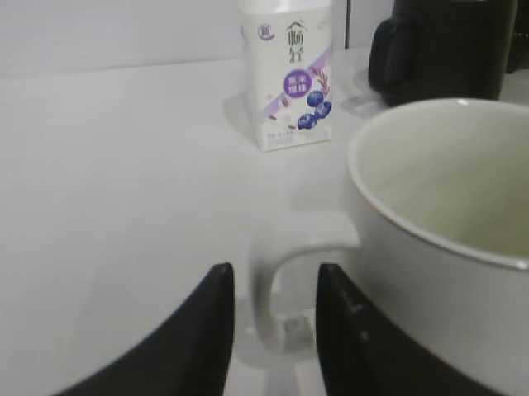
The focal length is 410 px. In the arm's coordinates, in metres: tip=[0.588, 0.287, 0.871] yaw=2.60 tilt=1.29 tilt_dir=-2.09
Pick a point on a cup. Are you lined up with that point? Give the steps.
Cup: at (432, 222)
Spot straight below the gripper: (278, 390)
Gap right in the picture ≈ 0.065 m
Gap up in the picture ≈ 0.049 m
Picture right, in the arm's axes = (cos(yaw), sin(yaw)) = (cos(2.60), sin(2.60)) = (-0.857, 0.516)
Picture up, in the arm's axes = (-sin(yaw), cos(yaw)) = (-0.516, -0.857)
Move = gap right * picture right + gap up * picture up = 0.065 * (-0.857, 0.516) + 0.049 * (-0.516, -0.857) = (-0.081, -0.008) m
New position = tip + move = (0.588, 0.287) + (-0.081, -0.008) = (0.507, 0.279) m
Length of the move = sqrt((-0.081)^2 + (-0.008)^2) = 0.081 m
Lined up (within 0.02 m)? 0.081 >= 0.02, so no
